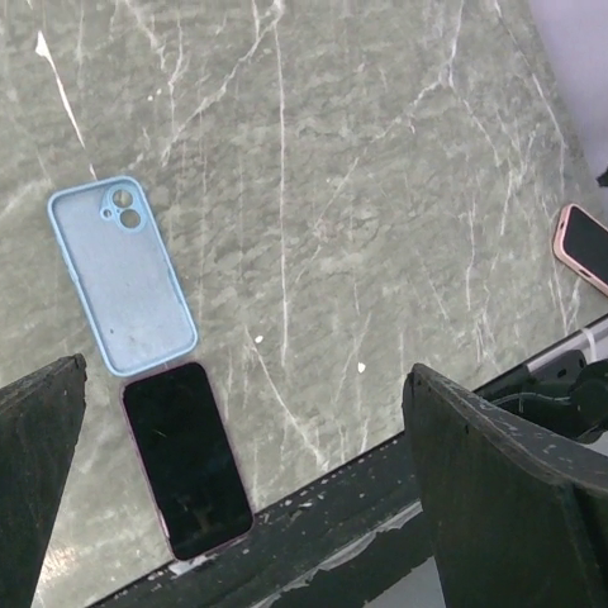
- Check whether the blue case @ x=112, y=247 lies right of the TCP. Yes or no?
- No
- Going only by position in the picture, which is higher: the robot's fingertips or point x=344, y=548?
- The robot's fingertips
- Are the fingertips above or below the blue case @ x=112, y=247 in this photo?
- Below
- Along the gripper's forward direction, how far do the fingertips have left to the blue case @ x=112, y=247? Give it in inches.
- 9.0 inches
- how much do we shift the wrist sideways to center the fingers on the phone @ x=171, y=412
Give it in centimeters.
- Left by 6.9 centimeters
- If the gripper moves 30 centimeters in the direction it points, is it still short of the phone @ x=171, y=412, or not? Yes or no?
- No
